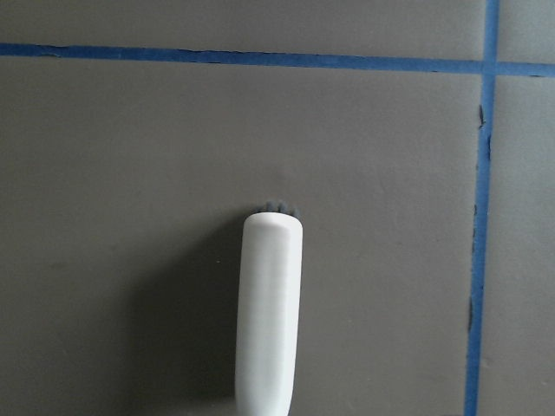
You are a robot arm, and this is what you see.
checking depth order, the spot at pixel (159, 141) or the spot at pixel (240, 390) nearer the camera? the spot at pixel (240, 390)
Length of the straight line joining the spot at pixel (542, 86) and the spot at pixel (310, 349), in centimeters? 27.3 centimeters
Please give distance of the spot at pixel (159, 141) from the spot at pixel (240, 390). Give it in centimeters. 19.3 centimeters
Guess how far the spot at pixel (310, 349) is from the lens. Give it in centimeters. 32.0 centimeters
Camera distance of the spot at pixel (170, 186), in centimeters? 31.7 centimeters
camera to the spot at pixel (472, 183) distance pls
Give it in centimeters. 31.1 centimeters
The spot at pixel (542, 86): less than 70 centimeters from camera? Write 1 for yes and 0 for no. 1
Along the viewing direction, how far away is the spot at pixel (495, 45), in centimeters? 30.7 centimeters
